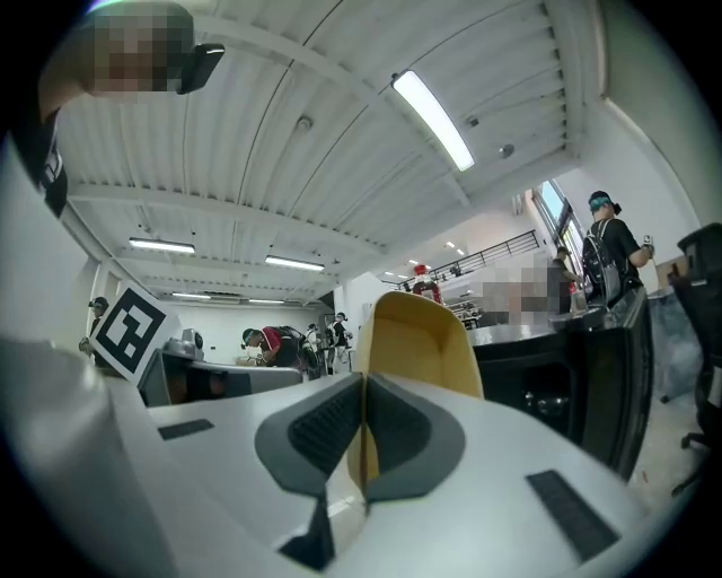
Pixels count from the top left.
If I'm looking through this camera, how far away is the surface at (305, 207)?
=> 2.13 metres
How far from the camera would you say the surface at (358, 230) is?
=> 2.81 metres
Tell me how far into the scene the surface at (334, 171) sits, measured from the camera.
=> 1.66 metres
